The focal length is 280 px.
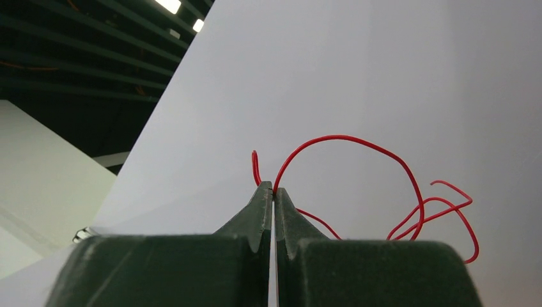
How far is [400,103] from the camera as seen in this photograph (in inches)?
21.16

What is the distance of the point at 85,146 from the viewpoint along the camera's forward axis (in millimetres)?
2142

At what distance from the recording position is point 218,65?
57.4 centimetres

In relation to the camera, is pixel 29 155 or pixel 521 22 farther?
pixel 29 155

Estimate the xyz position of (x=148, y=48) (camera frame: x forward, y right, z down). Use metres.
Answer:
(2.174, -1.010, -0.852)

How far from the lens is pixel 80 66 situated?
175.2 cm

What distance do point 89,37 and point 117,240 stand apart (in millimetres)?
2173

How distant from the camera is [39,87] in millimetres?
1571

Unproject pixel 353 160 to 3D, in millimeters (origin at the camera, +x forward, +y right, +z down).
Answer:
(563, 157, 9)

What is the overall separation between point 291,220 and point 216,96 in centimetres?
52.6

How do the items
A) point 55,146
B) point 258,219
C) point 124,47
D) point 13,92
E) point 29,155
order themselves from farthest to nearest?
point 124,47, point 13,92, point 55,146, point 29,155, point 258,219

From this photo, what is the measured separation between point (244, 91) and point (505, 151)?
1.713ft

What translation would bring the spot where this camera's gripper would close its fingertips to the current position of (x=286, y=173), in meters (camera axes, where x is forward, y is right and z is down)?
(0.434, 0.023, 0.017)

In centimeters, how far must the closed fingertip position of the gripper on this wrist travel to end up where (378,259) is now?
11.7

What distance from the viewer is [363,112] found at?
549 millimetres

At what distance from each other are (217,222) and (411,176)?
0.419 m

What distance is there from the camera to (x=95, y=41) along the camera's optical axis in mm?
1761

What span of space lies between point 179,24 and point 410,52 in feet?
7.456

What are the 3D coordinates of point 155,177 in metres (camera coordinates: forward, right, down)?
(0.619, -0.271, 0.048)

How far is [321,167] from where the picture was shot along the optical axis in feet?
1.878

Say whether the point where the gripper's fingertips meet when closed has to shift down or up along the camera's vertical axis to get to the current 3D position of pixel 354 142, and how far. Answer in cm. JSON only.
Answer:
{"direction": "up", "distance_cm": 4.7}

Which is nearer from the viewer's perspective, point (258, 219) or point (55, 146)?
point (258, 219)

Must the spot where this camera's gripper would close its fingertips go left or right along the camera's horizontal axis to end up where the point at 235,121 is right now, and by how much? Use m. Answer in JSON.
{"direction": "left", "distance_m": 0.084}

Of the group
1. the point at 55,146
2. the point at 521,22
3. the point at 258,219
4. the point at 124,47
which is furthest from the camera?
the point at 124,47

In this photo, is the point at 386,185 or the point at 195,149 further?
the point at 195,149

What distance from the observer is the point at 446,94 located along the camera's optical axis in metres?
0.524

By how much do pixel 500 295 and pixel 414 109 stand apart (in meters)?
0.420
